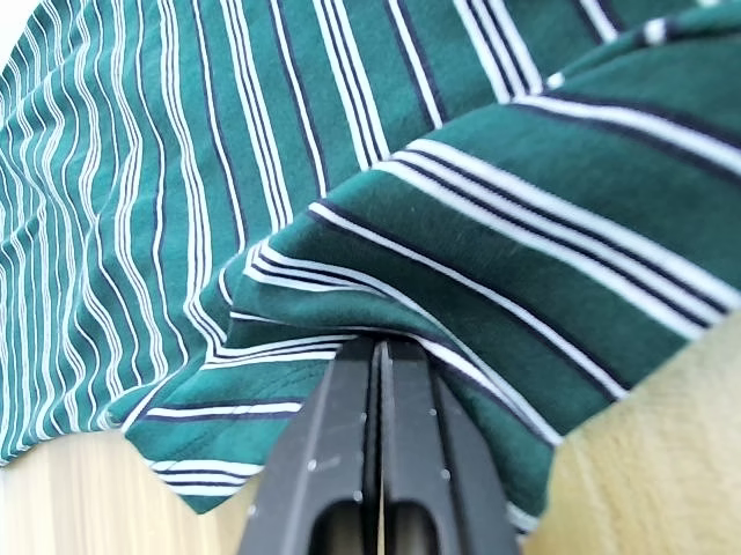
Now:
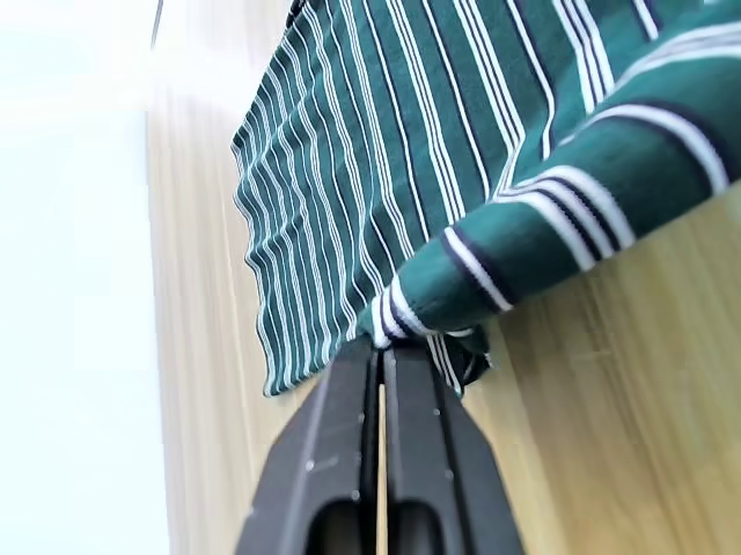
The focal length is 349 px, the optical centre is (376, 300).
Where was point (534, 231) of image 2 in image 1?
moved
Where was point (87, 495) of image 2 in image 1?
out of view
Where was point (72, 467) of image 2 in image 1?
out of view
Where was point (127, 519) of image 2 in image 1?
out of view
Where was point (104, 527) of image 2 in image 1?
out of view
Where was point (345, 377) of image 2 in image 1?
on the gripper
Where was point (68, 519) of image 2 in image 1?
out of view
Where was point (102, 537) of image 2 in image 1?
out of view
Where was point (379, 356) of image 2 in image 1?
on the gripper
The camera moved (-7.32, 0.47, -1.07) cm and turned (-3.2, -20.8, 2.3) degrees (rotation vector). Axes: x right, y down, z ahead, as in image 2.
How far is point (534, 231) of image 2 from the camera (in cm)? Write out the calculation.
In image 1: it moved, so can't triangulate
Depth ≈ 7.2 cm
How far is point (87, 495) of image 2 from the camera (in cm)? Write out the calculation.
In image 1: out of view, so can't triangulate
Depth ≈ 61.4 cm
